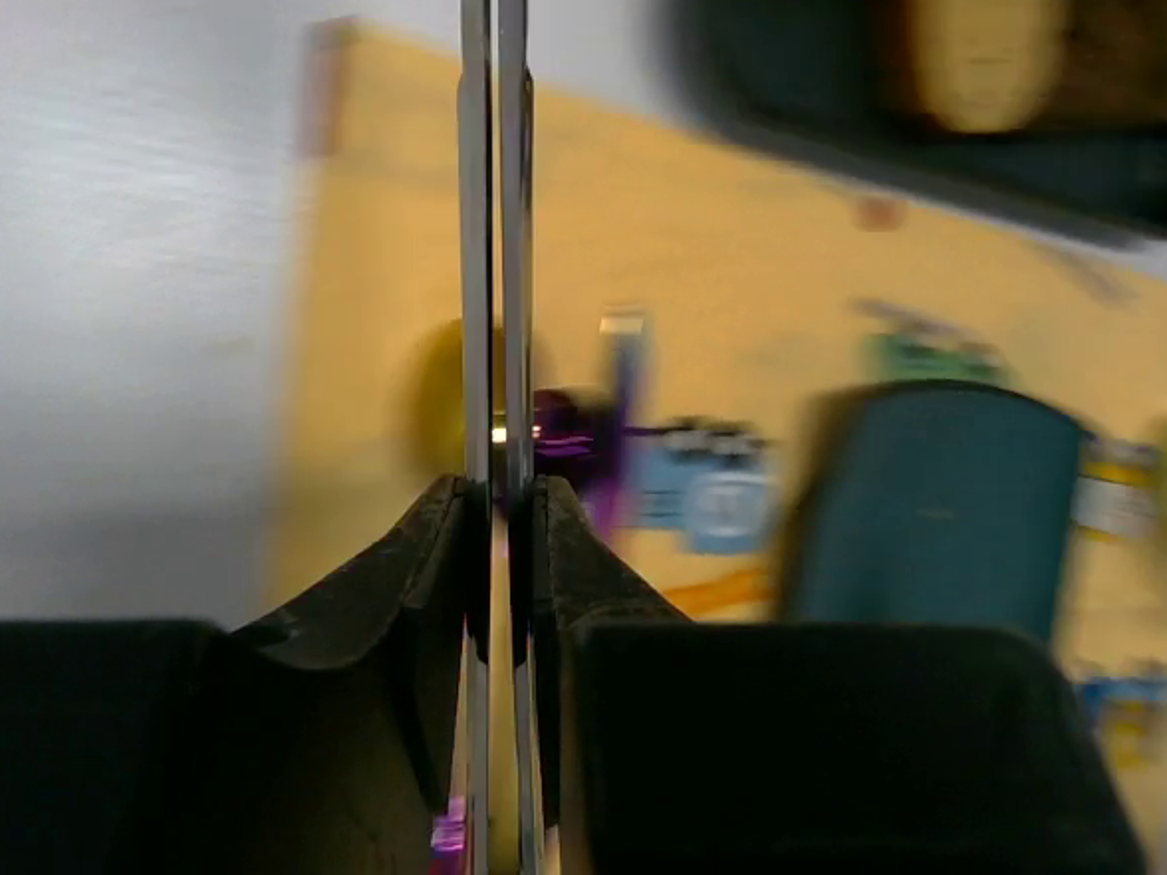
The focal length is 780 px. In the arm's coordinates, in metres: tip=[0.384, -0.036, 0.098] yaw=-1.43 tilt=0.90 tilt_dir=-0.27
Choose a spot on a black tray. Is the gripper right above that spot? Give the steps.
Black tray: pixel (773, 32)
Going straight down, the gripper lands at: (387, 444)
Offset right in the picture ~ 0.128 m
Offset up in the picture ~ 0.130 m
Picture right, in the arm's axes = (cos(yaw), sin(yaw)) = (cos(-1.43), sin(-1.43)) = (0.140, -0.990)
Picture up, in the arm's axes = (-sin(yaw), cos(yaw)) = (0.990, 0.140)
Move = offset right * picture right + offset up * picture up = 0.128 * (0.140, -0.990) + 0.130 * (0.990, 0.140) = (0.147, -0.109) m
New position = tip + move = (0.384, -0.036) + (0.147, -0.109) = (0.531, -0.145) m
Distance to move = sqrt(0.147**2 + (-0.109)**2) = 0.183 m
Lined up (within 0.02 m)? 0.183 >= 0.02, so no
